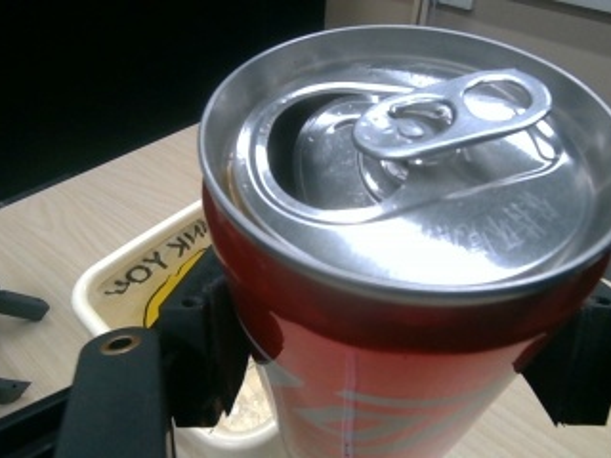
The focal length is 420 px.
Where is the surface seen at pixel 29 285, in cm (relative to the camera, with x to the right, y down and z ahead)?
(-27.9, 5.7, 44.2)

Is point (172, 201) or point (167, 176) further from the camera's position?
point (167, 176)

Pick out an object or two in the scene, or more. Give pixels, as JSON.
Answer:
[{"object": "red can", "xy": [382, 287]}]

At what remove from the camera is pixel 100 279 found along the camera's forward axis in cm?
26.4

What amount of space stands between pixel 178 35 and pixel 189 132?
467 millimetres

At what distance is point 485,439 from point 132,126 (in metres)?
0.98

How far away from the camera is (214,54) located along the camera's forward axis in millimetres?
1102

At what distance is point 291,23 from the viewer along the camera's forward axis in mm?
1260

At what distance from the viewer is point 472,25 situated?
142.6 centimetres

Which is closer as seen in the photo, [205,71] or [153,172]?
[153,172]

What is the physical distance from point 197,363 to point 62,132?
0.99 m

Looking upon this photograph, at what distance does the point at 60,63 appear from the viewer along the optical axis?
839 mm

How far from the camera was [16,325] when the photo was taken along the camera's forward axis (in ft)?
1.34

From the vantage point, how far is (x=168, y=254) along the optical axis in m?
0.30

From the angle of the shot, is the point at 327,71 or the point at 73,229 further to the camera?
the point at 73,229

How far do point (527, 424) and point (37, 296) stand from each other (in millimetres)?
471

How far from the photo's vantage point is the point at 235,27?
1111mm

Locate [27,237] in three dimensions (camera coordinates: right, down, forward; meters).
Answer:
(-0.312, 0.010, 0.492)
